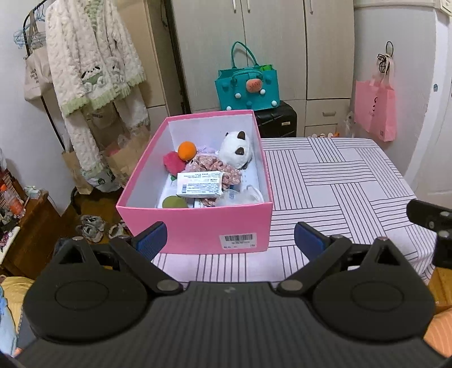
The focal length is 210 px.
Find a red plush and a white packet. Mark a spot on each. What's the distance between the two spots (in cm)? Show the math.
Red plush: pixel (172, 161), depth ≈ 43.8 cm
White packet: pixel (200, 184), depth ≈ 34.9 cm
Difference across the image ≈ 8.4 cm
Depth difference = 43.8 - 34.9 = 8.9 cm
Straight-line distance = √(difference across the image² + depth difference²) = √(8.4² + 8.9²) = 12.2 cm
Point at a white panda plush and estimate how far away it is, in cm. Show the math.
Location: (235, 149)
Edges: (222, 141), (252, 155)
Apparent size = √((252 - 222)² + (155 - 141)²) = 33 px
True size ≈ 7.1 cm
Depth = focal length · true size / apparent size = 210 · 7.1 / 33 = 45.2 cm
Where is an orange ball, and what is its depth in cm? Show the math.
Location: (187, 149)
Edges: (179, 158), (193, 143)
Apparent size = √((193 - 179)² + (158 - 143)²) = 21 px
True size ≈ 4.4 cm
Depth = focal length · true size / apparent size = 210 · 4.4 / 21 = 44.0 cm
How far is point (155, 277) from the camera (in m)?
0.07
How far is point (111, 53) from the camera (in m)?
0.84
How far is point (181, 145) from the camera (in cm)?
44.5
